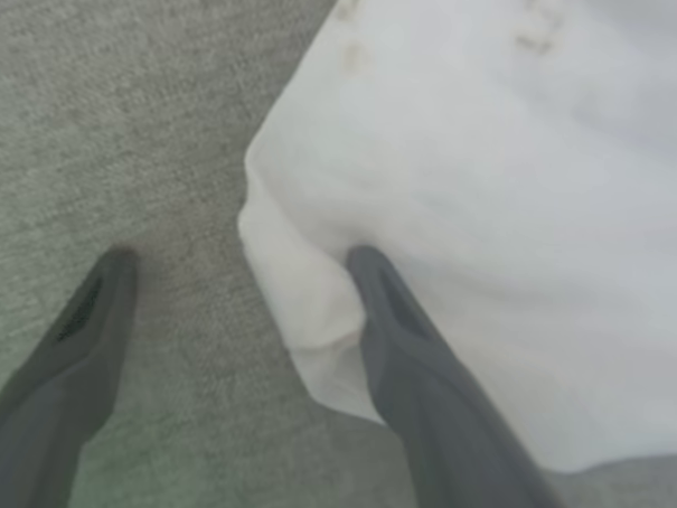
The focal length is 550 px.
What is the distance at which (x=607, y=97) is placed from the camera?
9.9cm

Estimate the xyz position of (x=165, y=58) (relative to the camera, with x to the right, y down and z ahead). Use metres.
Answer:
(-0.029, -0.033, 0.087)

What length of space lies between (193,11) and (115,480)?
0.274 ft

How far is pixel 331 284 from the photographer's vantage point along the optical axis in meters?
0.10

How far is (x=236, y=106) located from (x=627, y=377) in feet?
0.28

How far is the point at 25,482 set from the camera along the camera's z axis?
61mm

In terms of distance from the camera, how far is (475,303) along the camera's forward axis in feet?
0.33

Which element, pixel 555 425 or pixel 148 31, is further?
pixel 555 425

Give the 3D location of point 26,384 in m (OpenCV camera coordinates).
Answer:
(-0.042, 0.018, 0.069)

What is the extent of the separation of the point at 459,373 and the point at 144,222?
55mm

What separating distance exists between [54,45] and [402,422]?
0.08 meters

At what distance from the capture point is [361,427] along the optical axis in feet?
0.33

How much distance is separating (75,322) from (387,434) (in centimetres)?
5.8

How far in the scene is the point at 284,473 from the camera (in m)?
0.10

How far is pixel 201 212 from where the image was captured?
91mm

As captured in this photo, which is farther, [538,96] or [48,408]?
[538,96]

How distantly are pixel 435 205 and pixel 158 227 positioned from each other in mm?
48

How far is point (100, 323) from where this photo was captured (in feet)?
0.26

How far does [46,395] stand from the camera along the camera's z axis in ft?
0.22

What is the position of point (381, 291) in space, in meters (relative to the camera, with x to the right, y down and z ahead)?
(0.006, 0.006, 0.089)
